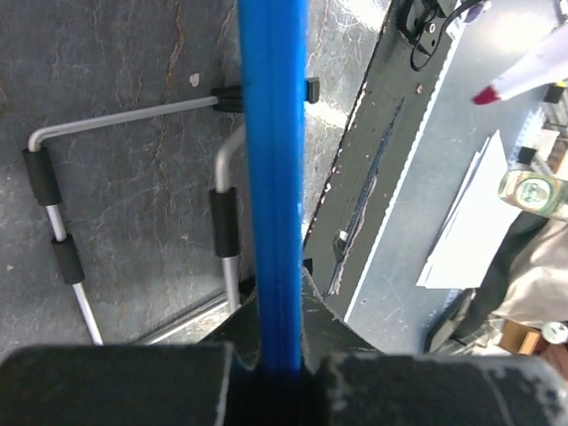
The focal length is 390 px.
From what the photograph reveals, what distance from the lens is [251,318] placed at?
94 mm

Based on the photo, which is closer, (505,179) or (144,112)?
(144,112)

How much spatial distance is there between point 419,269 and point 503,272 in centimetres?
63.7

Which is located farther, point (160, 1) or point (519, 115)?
point (519, 115)

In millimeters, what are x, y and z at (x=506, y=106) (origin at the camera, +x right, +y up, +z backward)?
(331, 157, -574)

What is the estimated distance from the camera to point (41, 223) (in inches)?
7.64

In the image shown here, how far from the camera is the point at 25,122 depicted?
6.91 inches

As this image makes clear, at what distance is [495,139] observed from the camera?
0.581 metres

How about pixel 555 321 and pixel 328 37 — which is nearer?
pixel 328 37

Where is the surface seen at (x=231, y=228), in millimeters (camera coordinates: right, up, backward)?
(-36, -11, -271)

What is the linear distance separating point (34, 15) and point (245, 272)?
206 mm

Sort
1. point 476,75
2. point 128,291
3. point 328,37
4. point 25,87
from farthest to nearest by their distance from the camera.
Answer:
point 476,75
point 328,37
point 128,291
point 25,87

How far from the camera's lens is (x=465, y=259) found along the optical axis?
674 millimetres

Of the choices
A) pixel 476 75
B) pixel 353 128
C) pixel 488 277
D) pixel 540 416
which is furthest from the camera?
pixel 488 277

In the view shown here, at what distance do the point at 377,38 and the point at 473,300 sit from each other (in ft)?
2.349

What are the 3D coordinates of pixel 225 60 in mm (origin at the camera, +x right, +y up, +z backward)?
(-35, 90, -233)

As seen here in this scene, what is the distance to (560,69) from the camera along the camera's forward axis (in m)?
0.063

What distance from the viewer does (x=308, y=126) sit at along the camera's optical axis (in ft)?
0.993

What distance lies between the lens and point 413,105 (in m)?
0.391

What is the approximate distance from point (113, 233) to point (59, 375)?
20.5 cm

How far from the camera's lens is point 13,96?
0.169 m

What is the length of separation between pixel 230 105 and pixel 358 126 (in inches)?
5.65

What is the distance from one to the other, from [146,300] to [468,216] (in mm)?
523
